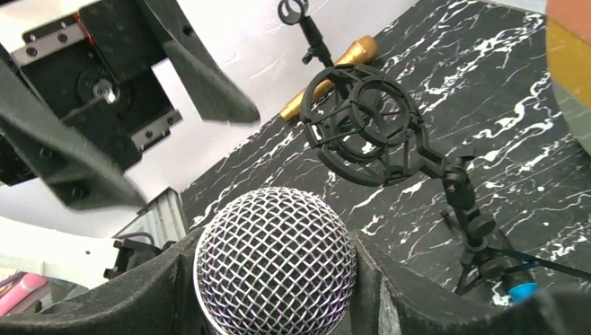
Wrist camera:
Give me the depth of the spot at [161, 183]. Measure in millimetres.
849 millimetres, roughly.
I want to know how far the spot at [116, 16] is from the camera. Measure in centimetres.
Roughly 26.1 centimetres from the viewpoint.
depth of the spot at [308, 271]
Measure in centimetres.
Close to 9.7 centimetres.
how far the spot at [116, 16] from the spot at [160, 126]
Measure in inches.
3.0 inches or so.
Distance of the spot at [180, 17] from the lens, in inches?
I'd estimate 10.5 inches.
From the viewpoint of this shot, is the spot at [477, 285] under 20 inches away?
yep
